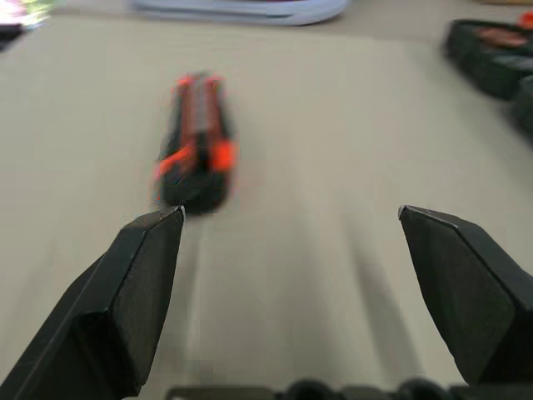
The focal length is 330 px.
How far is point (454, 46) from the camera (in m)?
0.305
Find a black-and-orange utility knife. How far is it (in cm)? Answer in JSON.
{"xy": [196, 142], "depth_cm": 15.9}
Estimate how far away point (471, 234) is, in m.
0.073
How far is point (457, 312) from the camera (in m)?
0.074
